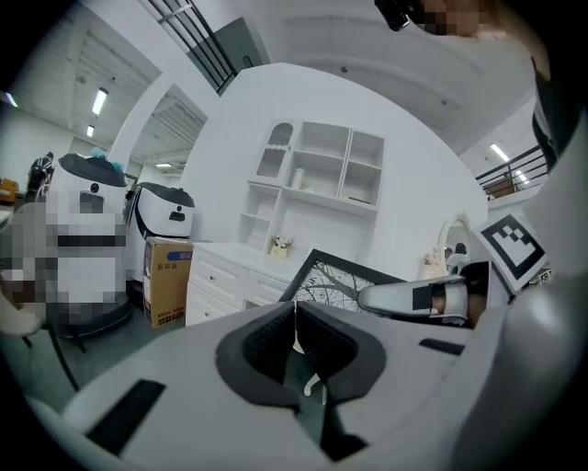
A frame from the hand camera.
**How far into the scene is the spot at pixel 198,217, counting from the camera?**
about 138.8 cm

**Is the distance from the camera to the spot at pixel 189,244 greater than the distance to the spot at pixel 348,214? Yes or no?**
no

**Checking: how far is the spot at pixel 323,250 from my camera right now?**
about 111.9 cm

